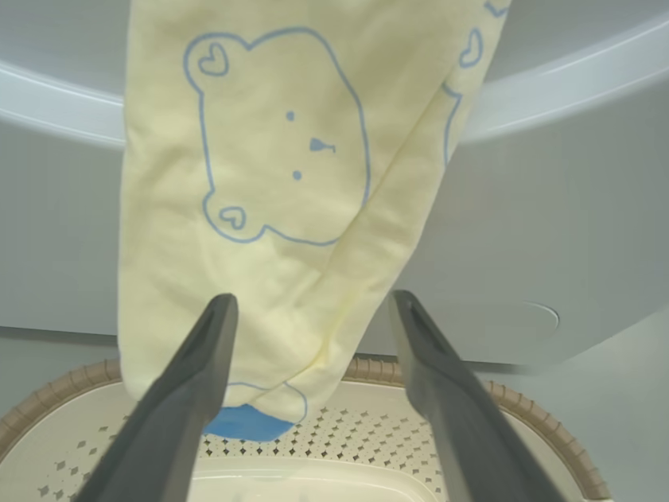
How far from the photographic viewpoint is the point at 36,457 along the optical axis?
0.529 ft

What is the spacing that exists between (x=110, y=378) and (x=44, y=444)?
44 mm

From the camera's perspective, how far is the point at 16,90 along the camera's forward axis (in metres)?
0.120

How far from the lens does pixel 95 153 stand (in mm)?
135

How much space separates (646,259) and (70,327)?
1.231 ft

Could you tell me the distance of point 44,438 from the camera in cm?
16.4

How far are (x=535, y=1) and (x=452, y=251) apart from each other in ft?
0.366

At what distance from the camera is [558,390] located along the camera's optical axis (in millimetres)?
390

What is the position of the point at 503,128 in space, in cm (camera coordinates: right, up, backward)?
(5.5, 4.0, -13.2)

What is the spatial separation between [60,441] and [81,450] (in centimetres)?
1.0

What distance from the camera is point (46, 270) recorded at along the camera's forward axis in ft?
0.708

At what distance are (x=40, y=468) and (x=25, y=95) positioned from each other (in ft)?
0.520

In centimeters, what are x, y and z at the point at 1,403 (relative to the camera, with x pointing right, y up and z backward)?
(-27.0, -12.4, -28.8)

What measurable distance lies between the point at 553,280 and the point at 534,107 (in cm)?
12.1

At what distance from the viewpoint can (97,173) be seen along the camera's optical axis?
5.68 inches

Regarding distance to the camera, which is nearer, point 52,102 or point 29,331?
point 52,102

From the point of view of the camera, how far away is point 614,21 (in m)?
0.106

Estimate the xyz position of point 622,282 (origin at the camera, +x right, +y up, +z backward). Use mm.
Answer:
(157, -17, -221)

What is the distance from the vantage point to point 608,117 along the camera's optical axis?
0.427 ft
